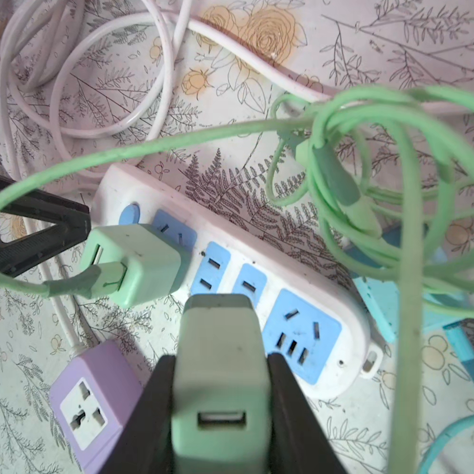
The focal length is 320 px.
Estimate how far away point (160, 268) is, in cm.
16.4
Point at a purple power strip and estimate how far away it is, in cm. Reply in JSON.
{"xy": [100, 367], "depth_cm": 22.7}
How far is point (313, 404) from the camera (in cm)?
18.8
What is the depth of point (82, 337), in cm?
26.6
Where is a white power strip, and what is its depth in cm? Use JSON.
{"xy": [131, 196], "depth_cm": 21.2}
